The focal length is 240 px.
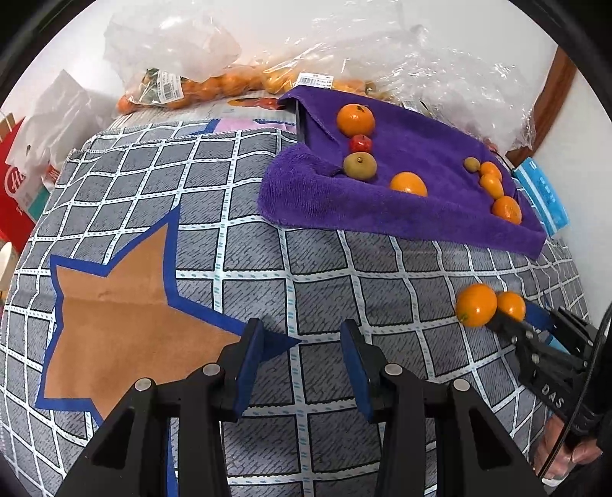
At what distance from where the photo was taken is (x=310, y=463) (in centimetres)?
8.4

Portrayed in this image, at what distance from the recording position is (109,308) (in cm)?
10.7

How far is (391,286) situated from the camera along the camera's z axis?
0.15 meters

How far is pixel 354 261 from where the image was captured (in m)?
0.15

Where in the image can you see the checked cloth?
[268, 249]

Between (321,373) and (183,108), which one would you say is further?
(183,108)

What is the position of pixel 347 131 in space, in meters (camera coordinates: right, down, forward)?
(0.049, -0.144, 0.219)

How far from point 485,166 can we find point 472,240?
6.57 inches

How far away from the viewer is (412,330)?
0.13 m

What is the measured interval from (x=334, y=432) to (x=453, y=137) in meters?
0.40

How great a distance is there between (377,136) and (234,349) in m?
0.28

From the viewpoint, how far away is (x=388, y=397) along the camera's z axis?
6.7cm

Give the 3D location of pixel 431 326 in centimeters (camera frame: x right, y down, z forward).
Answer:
(8.7, 4.1, 13.8)

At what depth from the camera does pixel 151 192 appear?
160mm

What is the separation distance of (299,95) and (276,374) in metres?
0.26

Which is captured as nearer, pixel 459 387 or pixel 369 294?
pixel 459 387

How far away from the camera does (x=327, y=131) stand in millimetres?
207
